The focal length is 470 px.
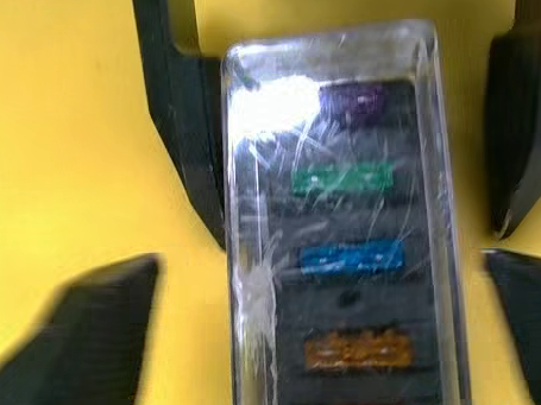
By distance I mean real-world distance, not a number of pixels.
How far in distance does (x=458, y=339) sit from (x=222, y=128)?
0.228ft

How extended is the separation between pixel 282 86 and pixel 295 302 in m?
0.050

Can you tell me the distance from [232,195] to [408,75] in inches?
1.91

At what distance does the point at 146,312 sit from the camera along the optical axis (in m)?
0.091

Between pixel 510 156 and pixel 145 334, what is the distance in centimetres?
8.7

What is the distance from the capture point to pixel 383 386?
0.294 ft

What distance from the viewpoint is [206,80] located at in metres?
0.104

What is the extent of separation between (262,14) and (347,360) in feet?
0.343

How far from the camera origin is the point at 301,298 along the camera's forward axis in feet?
0.321

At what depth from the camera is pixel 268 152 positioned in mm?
107

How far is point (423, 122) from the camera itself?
0.341 feet

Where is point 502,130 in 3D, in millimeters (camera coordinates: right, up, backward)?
(53, 17, -106)

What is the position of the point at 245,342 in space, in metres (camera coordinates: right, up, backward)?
(-0.005, -0.028, -0.093)

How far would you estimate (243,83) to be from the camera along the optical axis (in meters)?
0.110

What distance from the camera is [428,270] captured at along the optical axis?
0.318 feet

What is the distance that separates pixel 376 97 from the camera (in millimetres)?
107

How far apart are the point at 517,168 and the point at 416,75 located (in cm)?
3.1

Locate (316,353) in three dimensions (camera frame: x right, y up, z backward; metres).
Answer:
(0.009, -0.030, -0.090)
